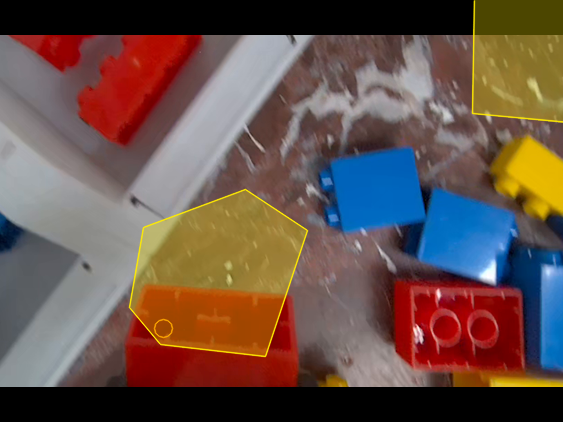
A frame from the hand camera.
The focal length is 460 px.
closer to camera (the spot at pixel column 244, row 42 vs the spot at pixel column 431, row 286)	the spot at pixel column 244, row 42
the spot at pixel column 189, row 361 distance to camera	8.8 centimeters
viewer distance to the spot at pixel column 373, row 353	24.1 centimeters
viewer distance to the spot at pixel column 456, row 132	24.3 centimeters
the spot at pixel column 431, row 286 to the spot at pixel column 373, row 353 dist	4.5 centimeters
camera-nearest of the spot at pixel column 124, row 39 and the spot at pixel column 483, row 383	the spot at pixel column 124, row 39
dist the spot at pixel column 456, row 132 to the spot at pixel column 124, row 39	16.6 centimeters
